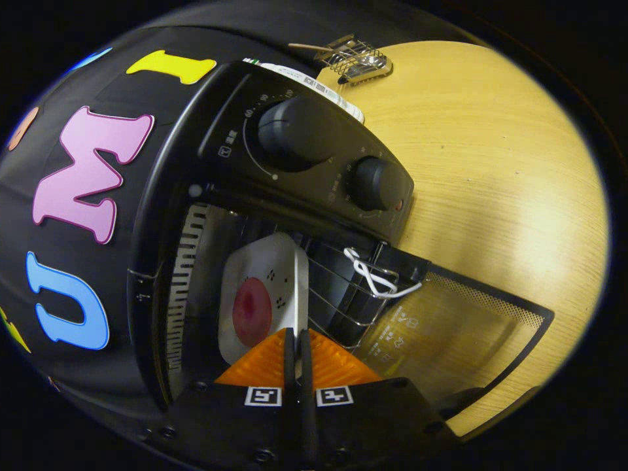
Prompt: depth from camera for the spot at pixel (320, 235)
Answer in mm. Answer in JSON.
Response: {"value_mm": 125}

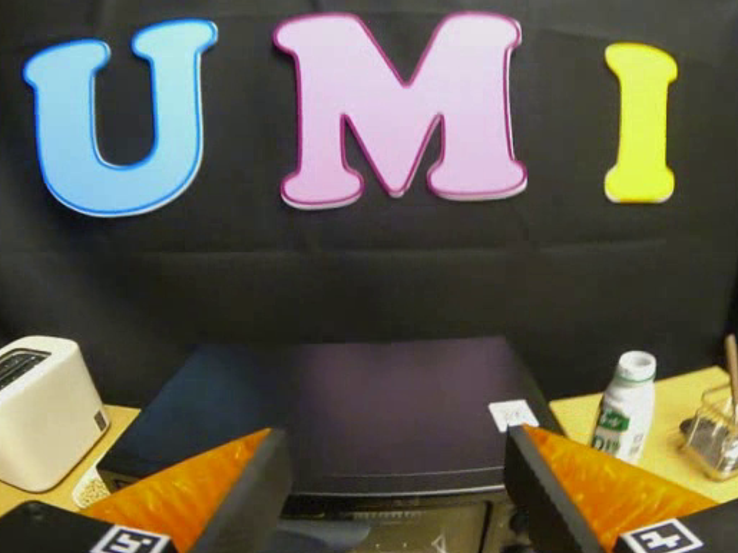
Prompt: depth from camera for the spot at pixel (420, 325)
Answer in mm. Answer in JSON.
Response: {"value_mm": 715}

